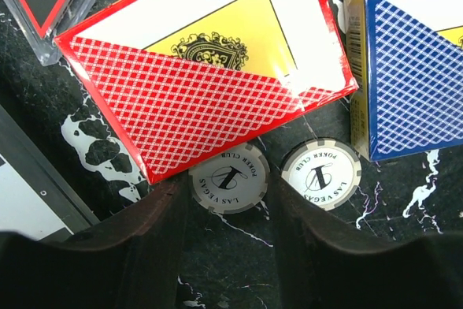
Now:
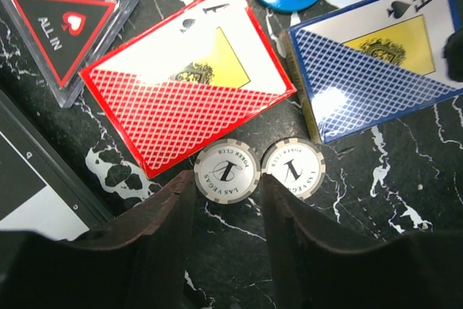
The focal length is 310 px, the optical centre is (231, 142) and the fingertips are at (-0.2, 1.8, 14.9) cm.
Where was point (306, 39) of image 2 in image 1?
[389, 18]
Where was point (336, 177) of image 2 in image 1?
[369, 191]
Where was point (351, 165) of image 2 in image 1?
[390, 181]
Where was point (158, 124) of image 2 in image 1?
[166, 119]
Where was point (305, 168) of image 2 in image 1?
[336, 177]
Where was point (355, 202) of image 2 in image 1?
[382, 220]
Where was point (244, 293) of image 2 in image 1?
[235, 293]
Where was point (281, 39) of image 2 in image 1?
[347, 6]
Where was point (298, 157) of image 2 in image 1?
[330, 163]
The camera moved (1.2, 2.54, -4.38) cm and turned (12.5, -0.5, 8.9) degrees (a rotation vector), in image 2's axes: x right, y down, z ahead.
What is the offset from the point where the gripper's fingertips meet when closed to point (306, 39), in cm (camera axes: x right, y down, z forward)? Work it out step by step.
Match in image 1: (389, 18)
Lens distortion: small
Corrected for the turn = (389, 18) rotated by (-12.5, 0.5, -8.9) degrees = (367, 69)
Shift in x = 367 - 306 = 61 px
Pixels from centre = 367 - 231 = 136 px
Depth = (focal length · move right - pixels from centre · move ahead) / shift = (310 · 1.2 - 136 · (-4.38)) / 61 = (372 - (-595.68)) / 61 = 967.68 / 61 = 15.9 cm
Right of the camera = (x - centre x) · depth / focal length = (306 - 231) · 15.9 / 310 = 3.8 cm
Down from the camera = (y - centre y) · depth / focal length = (39 - 142) · 15.9 / 310 = -5.3 cm
From the fingertips = (right, down, depth) - fingertips = (3.8, -5.3, 15.9) - (-0.2, 1.8, 14.9) = (4.0, -7.1, 1.0) cm
Would the fingertips close on that exact spot? no
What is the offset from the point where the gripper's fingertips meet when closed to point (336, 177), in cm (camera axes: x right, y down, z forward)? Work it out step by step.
Match in image 1: (369, 191)
Lens distortion: small
Corrected for the turn = (369, 191) rotated by (-12.5, 0.5, -8.9) degrees = (391, 240)
Shift in y = 240 - 177 = 63 px
Pixels from centre = 240 - 142 = 98 px
Depth = (focal length · move down - pixels from centre · move ahead) / shift = (310 · 2.54 - 98 · (-4.38)) / 63 = (787.4 - (-429.24)) / 63 = 1216.64 / 63 = 19.3 cm
Right of the camera = (x - centre x) · depth / focal length = (336 - 231) · 19.3 / 310 = 6.5 cm
Down from the camera = (y - centre y) · depth / focal length = (177 - 142) · 19.3 / 310 = 2.2 cm
From the fingertips = (right, down, depth) - fingertips = (6.5, 2.2, 19.3) - (-0.2, 1.8, 14.9) = (6.7, 0.4, 4.4) cm
Would the fingertips close on that exact spot? no
